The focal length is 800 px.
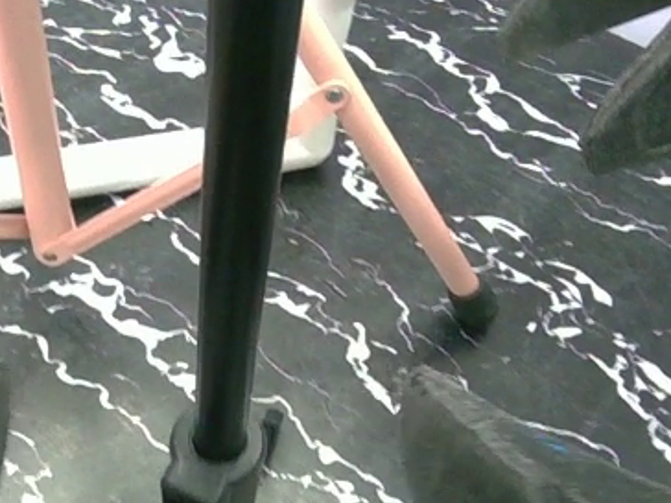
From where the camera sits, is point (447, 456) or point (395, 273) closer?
point (447, 456)

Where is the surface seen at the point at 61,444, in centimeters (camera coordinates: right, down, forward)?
(-11.4, 8.1, 31.7)

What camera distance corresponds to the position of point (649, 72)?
8.14 inches

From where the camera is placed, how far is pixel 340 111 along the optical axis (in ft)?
0.953

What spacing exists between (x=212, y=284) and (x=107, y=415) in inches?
9.39

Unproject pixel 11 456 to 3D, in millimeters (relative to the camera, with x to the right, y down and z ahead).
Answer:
(-133, 84, 309)

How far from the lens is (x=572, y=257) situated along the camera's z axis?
0.434 metres

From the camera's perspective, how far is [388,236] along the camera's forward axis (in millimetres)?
424

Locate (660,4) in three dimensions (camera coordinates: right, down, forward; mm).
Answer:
(108, -83, 292)

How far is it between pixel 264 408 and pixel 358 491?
0.174ft

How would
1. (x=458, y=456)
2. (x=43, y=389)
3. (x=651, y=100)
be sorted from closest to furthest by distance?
(x=458, y=456), (x=651, y=100), (x=43, y=389)

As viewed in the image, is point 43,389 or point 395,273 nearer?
point 43,389

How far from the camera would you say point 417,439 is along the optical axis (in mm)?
150

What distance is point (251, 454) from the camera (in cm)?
15.1

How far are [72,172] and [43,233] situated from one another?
0.231 ft

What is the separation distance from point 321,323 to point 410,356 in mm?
43

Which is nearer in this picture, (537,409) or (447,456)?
(447,456)

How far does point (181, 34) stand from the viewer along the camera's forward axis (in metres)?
0.518

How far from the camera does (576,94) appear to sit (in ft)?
1.739

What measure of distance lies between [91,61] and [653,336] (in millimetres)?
353

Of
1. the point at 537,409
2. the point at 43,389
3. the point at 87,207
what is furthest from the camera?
the point at 87,207

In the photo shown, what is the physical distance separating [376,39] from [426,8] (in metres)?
0.056

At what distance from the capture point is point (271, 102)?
0.093 metres
